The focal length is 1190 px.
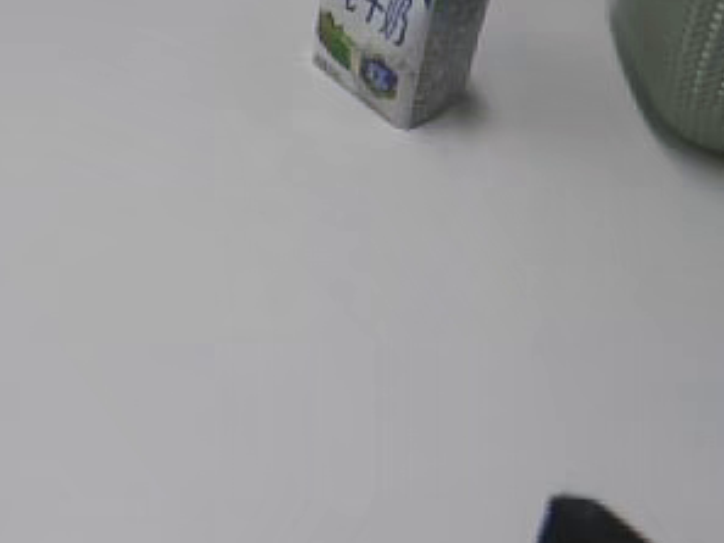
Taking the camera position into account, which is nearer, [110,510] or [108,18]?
[110,510]

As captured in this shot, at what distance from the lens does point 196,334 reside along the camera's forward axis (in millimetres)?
443

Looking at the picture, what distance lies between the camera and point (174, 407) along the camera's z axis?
0.420 meters

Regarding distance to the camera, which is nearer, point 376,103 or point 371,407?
point 371,407

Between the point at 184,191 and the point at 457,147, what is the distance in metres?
0.123

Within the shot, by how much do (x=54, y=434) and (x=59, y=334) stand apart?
0.044m

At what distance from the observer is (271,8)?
588mm

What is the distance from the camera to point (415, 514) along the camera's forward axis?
1.325 feet

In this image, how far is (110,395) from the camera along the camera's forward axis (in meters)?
0.420

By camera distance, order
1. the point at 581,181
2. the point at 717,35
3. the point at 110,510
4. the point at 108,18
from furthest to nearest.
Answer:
the point at 108,18, the point at 581,181, the point at 717,35, the point at 110,510

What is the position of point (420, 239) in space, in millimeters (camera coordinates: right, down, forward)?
(23, -13, 492)

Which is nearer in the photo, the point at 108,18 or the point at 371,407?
the point at 371,407

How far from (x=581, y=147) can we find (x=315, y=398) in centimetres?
18.7

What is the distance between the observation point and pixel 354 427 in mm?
424

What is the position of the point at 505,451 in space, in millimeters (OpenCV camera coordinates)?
(49, 63, 426)

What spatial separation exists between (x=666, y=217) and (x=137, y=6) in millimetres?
265

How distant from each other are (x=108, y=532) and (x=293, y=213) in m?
0.164

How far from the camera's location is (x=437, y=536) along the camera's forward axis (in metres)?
0.399

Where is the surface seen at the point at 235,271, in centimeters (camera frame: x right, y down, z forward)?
(-5.0, 0.0, 46.7)

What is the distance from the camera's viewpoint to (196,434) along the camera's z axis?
0.413 m

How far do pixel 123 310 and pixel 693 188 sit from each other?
0.250m

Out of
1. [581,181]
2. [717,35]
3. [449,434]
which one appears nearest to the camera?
[449,434]

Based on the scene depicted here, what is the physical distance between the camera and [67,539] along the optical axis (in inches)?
14.95
